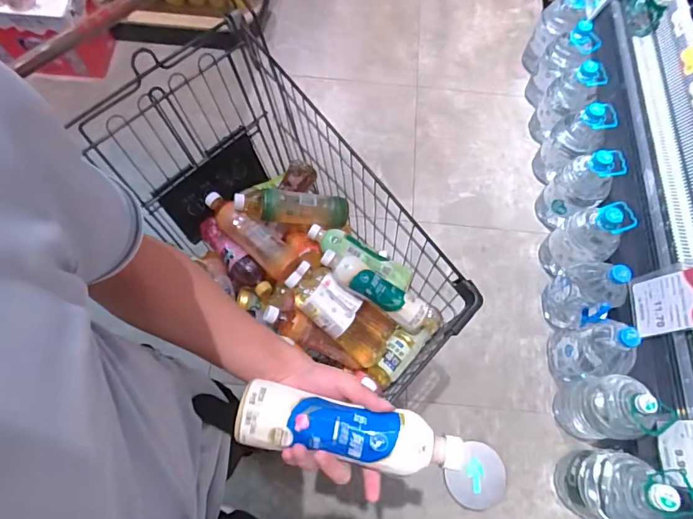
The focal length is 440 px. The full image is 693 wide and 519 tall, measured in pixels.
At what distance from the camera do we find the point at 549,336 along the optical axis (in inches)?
59.67

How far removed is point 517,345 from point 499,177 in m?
0.657

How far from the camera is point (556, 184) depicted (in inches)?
65.20

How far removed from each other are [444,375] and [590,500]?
50.4 centimetres

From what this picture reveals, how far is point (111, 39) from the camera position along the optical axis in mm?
1885

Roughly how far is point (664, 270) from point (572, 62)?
91.8 centimetres

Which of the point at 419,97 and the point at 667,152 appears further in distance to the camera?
the point at 419,97

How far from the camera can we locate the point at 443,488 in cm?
137.1

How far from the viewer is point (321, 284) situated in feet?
2.722

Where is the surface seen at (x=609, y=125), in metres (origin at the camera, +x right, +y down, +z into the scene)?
(0.874, -0.445, 1.476)

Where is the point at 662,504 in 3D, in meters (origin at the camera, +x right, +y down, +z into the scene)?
(0.698, 0.542, 0.982)

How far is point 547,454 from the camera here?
138.7 cm

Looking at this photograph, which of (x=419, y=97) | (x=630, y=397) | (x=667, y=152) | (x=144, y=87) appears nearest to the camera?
(x=144, y=87)

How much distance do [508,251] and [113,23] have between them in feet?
5.943

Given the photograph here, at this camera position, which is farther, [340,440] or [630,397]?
[630,397]

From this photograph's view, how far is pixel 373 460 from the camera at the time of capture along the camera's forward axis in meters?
0.416

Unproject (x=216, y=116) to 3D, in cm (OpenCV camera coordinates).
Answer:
(-25.2, -27.7, 85.9)

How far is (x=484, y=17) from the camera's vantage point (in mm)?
1938

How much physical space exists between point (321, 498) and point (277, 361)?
101.7cm

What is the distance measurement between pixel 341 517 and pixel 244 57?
1236 millimetres

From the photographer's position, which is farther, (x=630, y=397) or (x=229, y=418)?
(x=630, y=397)

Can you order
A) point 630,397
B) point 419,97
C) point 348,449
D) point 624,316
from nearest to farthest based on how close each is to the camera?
point 348,449, point 630,397, point 624,316, point 419,97

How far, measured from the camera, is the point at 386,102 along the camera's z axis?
1.904 m
